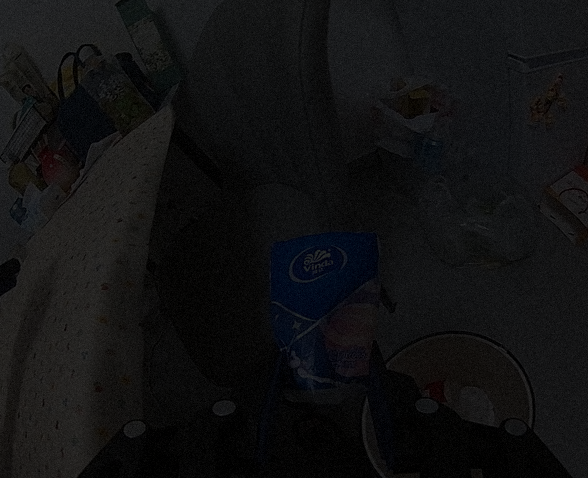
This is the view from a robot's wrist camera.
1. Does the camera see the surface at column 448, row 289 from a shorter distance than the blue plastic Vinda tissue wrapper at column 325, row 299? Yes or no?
no
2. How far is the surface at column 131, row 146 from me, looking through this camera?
approx. 465 millimeters
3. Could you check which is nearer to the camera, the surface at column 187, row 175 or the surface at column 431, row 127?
the surface at column 431, row 127
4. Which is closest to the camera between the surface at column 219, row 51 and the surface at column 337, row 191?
the surface at column 337, row 191
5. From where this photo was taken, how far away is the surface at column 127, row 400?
approx. 174 millimeters
